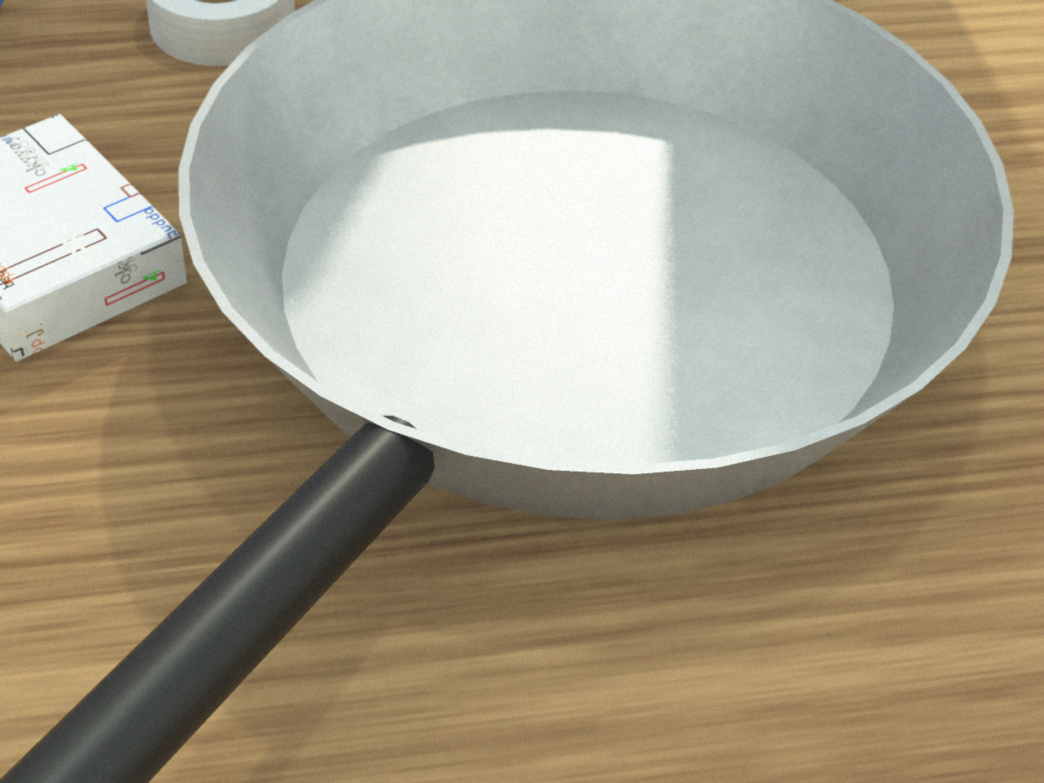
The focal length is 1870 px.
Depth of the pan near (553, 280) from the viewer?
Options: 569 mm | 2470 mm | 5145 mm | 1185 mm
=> 569 mm
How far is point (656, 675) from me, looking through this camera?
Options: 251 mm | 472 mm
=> 472 mm
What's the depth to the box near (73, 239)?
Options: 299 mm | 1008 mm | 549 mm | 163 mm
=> 549 mm
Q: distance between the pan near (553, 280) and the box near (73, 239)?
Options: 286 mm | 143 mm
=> 143 mm
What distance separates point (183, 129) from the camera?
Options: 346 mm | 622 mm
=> 622 mm
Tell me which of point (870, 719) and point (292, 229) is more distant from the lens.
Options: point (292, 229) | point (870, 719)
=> point (292, 229)
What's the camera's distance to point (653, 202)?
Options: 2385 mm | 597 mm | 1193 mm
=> 597 mm
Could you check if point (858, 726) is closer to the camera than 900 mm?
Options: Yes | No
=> Yes
